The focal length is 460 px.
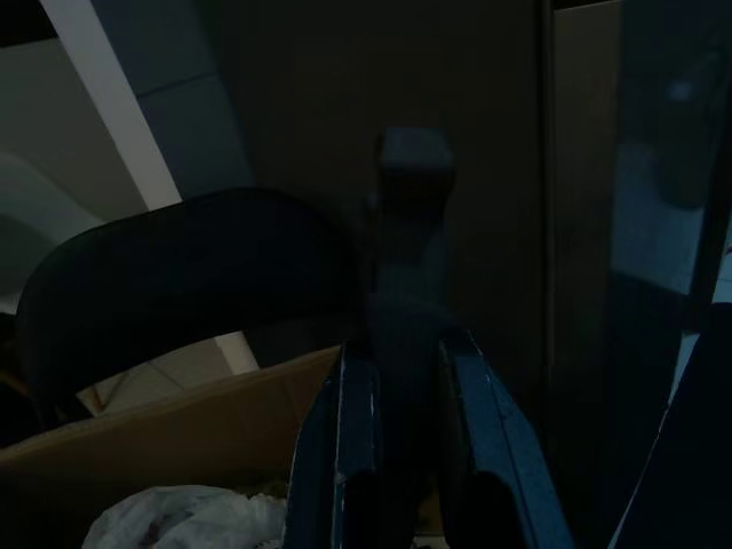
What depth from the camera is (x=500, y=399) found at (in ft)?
0.250

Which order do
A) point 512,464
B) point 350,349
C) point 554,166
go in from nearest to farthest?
point 512,464 < point 350,349 < point 554,166

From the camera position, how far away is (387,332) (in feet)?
0.299

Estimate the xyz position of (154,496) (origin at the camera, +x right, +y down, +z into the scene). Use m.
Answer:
(-0.215, 0.230, 0.467)

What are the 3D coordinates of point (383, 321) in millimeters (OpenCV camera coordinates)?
(3, 10, 92)

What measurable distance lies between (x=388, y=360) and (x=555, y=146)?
334 millimetres

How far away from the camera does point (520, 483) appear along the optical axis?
0.065 meters

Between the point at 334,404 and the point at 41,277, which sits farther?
the point at 41,277

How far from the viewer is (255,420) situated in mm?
496

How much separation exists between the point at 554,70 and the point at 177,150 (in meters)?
0.509

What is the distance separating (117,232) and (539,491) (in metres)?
0.622

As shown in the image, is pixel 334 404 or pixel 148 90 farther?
pixel 148 90

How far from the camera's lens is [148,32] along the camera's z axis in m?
0.583

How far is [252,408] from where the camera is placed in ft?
1.605

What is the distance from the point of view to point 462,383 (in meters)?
0.077

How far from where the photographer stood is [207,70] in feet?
2.117

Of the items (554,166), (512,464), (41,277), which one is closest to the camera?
(512,464)

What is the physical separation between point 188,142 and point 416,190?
62.7cm

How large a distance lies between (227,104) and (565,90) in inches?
19.68

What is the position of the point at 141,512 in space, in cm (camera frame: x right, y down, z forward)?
(-21.8, 23.6, 44.6)

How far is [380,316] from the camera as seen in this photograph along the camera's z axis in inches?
3.66

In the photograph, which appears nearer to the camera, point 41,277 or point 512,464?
point 512,464

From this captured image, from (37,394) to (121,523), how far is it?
219 mm
